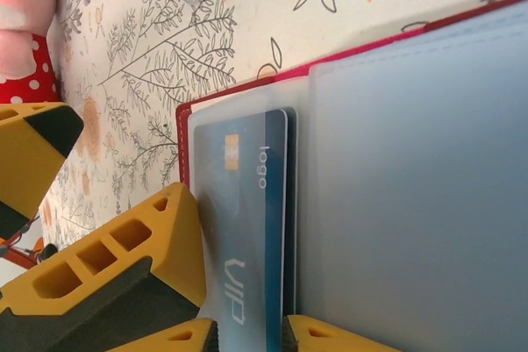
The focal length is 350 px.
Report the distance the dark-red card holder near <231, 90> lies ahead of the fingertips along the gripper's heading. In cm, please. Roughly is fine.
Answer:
5 centimeters
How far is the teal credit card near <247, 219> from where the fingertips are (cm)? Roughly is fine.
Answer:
3 centimeters
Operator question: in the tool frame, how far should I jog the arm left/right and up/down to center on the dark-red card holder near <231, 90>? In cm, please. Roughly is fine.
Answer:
1 centimeter to the left and 6 centimeters up
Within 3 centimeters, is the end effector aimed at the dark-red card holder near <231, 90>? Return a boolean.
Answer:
false
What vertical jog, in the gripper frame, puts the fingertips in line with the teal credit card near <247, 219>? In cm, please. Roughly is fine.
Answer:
2 centimeters up
